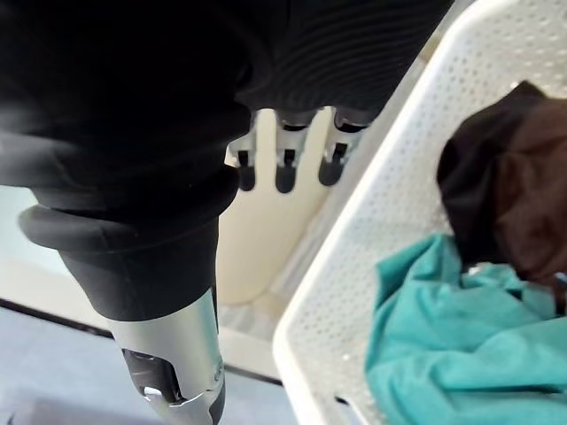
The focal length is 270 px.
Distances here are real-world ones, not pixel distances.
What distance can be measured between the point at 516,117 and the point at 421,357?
0.647 feet

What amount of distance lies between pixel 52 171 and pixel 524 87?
1.071ft

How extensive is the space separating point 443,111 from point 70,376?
50.3 centimetres

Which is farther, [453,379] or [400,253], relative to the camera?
[400,253]

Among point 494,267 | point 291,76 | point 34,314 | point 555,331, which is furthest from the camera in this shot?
point 34,314

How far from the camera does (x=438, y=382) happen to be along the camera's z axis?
0.578 ft

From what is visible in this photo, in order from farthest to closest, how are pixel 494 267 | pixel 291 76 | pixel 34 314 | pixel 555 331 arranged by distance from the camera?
pixel 34 314
pixel 494 267
pixel 555 331
pixel 291 76

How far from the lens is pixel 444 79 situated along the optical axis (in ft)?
0.747

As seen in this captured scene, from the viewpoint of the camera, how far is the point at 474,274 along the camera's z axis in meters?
0.223

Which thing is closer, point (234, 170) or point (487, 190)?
point (234, 170)

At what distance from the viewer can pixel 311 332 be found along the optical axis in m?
0.242

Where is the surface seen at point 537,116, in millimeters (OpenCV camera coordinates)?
(198, -81, 198)

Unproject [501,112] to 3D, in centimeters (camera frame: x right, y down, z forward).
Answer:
(18.1, -8.9, 21.1)

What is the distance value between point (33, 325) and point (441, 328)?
420mm

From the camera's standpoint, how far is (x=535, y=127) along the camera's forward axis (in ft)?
0.646

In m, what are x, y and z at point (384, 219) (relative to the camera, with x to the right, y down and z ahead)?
(0.099, -0.004, 0.241)

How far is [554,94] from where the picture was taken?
23.4 centimetres

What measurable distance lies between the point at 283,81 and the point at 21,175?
5.2cm

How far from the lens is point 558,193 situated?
18.8 centimetres

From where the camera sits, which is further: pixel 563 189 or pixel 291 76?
pixel 563 189

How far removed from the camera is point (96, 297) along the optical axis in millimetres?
59

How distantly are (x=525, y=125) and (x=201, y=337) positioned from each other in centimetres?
26.8

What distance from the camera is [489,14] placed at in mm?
215
